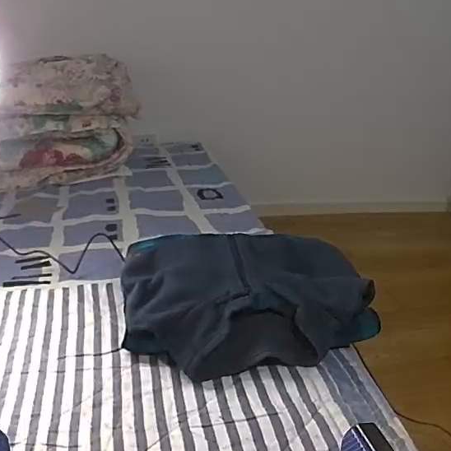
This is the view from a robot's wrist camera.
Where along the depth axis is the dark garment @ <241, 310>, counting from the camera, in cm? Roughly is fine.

Around 58 centimeters.

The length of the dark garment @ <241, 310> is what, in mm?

310 millimeters.

